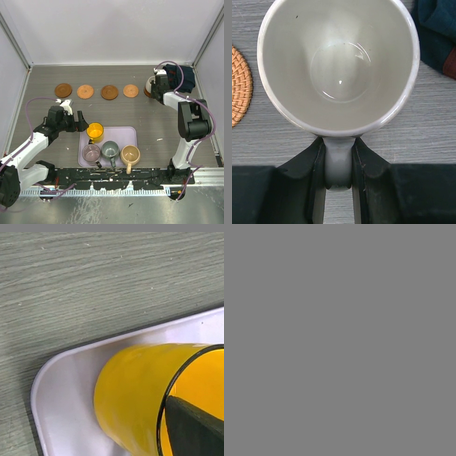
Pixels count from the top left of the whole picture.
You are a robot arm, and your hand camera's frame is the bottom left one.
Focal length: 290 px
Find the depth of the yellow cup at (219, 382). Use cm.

Roughly 21.0 cm from the viewpoint.

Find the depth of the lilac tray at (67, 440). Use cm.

Roughly 21.5 cm from the viewpoint.

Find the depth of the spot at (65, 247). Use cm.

Roughly 21.4 cm from the viewpoint.

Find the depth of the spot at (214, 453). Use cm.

Roughly 9.6 cm from the viewpoint.

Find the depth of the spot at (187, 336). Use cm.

Roughly 27.2 cm from the viewpoint.

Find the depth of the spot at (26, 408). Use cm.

Roughly 20.2 cm from the viewpoint.

